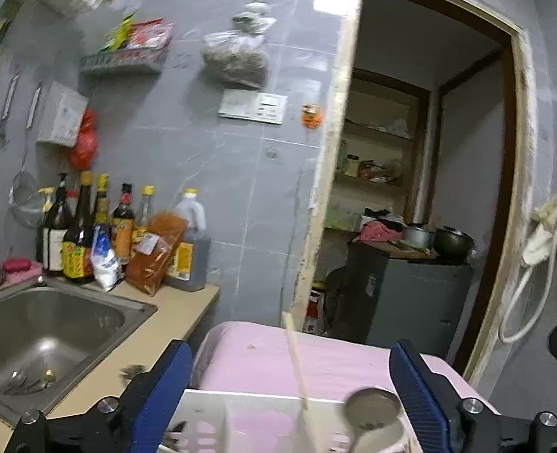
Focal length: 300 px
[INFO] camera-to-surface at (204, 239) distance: 74 cm
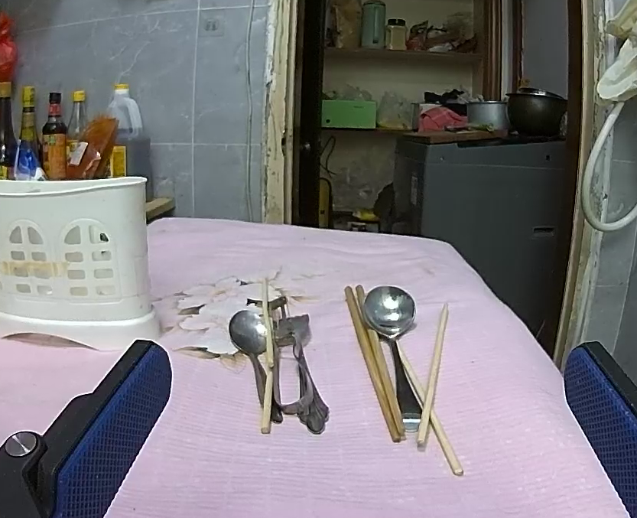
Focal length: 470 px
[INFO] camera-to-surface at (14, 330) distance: 34 cm
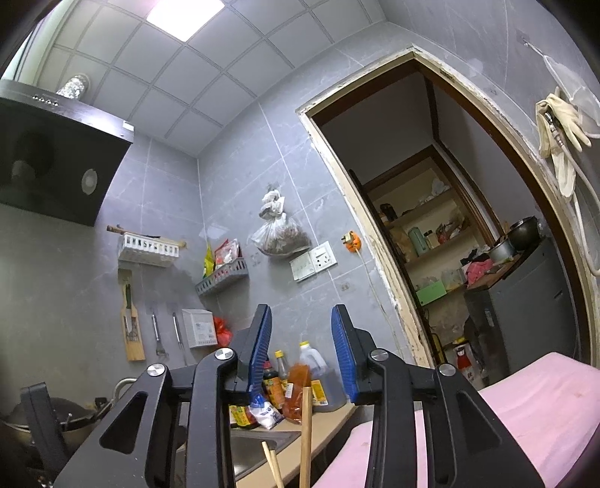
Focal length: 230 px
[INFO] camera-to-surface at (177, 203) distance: 112 cm
